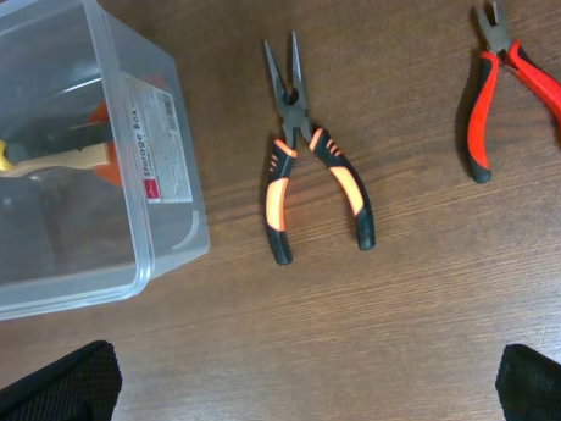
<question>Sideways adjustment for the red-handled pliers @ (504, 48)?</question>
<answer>That's 12.3 centimetres right.</answer>
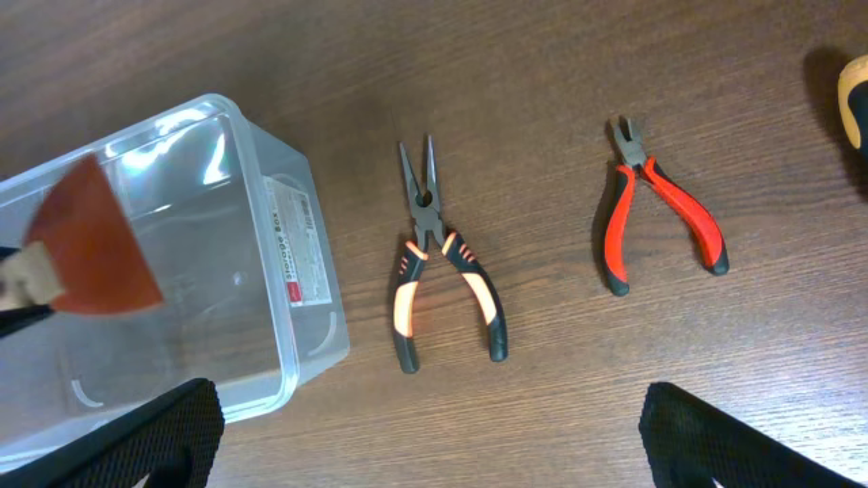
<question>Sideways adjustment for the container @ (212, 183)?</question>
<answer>That's 18.3 centimetres left.</answer>
